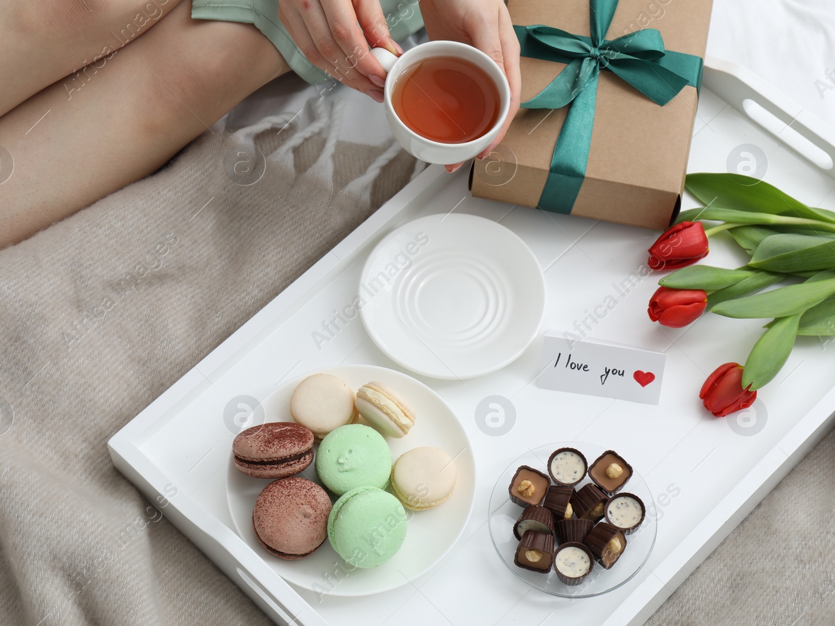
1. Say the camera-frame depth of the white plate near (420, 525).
831 mm.
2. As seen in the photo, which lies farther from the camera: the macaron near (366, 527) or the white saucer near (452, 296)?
The white saucer.
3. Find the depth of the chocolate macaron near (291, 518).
795 mm.
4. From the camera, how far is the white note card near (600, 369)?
892 mm.
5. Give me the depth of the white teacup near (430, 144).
774 mm.
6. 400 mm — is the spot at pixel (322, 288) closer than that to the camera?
No.
